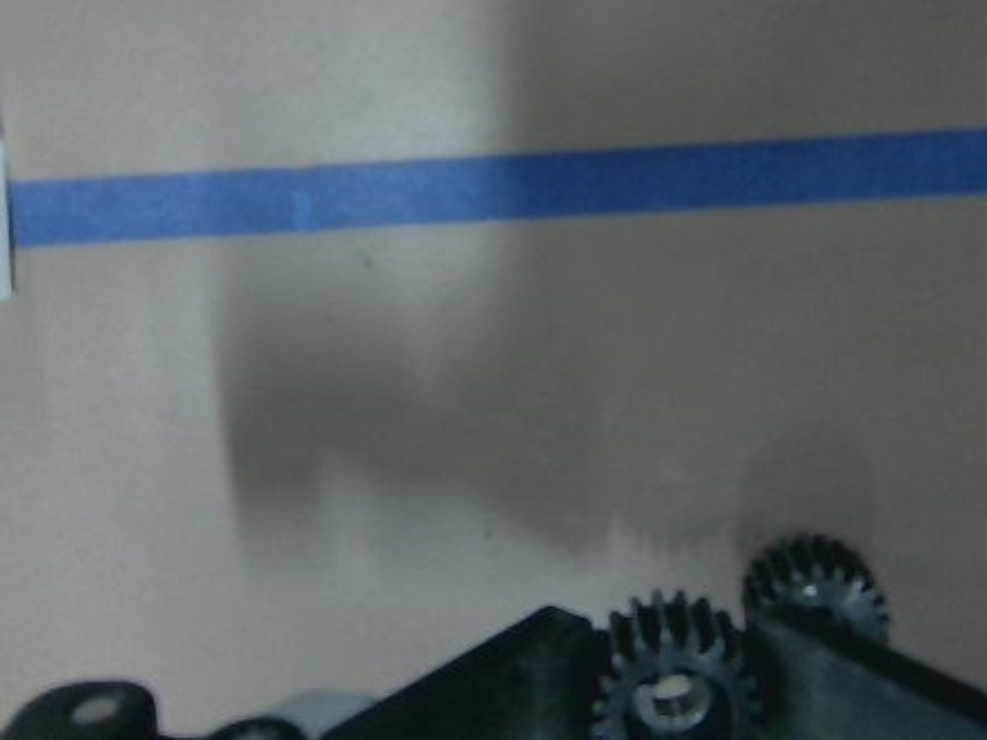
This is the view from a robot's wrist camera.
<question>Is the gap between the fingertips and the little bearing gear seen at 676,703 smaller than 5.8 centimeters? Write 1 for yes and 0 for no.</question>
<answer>1</answer>
